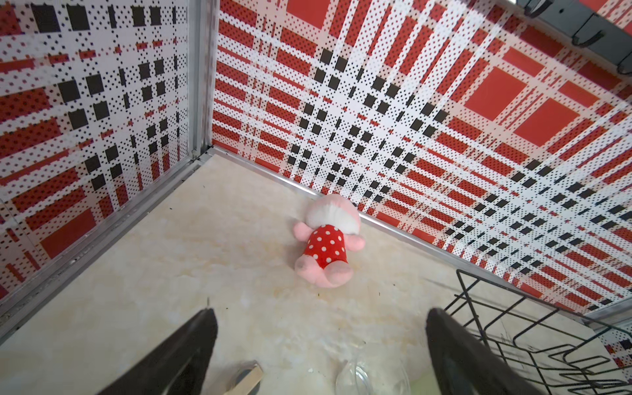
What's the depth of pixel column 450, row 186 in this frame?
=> 21.1in
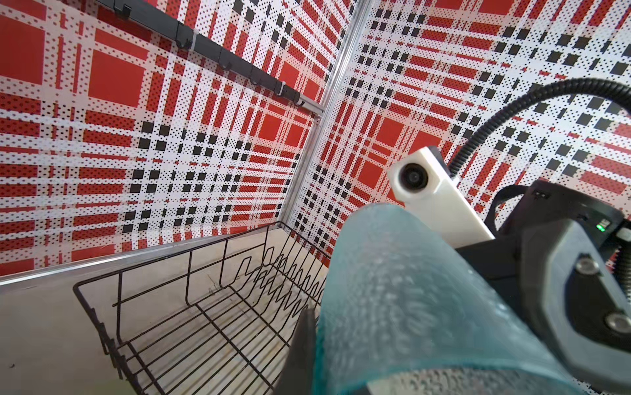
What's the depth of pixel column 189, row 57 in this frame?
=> 17.3in
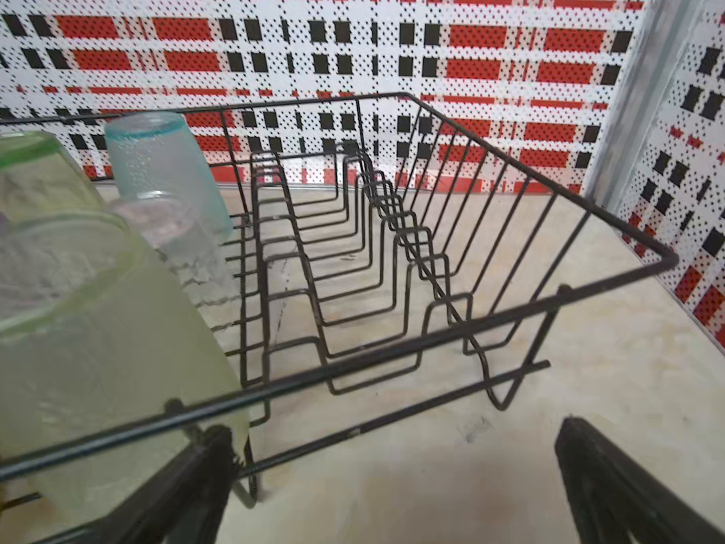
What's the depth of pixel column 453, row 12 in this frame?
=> 14.8in
